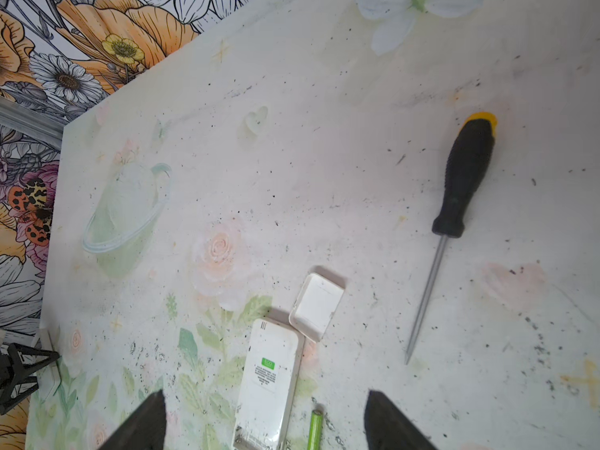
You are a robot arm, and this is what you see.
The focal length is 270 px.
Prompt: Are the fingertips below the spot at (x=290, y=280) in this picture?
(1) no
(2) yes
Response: 2

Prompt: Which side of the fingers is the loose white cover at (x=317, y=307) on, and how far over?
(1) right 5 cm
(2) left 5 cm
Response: 1

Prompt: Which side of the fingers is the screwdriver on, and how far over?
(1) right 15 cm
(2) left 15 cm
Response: 1

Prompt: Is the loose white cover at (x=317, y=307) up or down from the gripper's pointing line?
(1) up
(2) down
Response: 2

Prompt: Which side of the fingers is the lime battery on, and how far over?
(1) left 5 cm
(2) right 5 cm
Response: 2

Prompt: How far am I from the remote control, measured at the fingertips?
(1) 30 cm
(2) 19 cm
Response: 2

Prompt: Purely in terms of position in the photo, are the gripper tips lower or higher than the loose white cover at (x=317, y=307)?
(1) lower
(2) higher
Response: 1

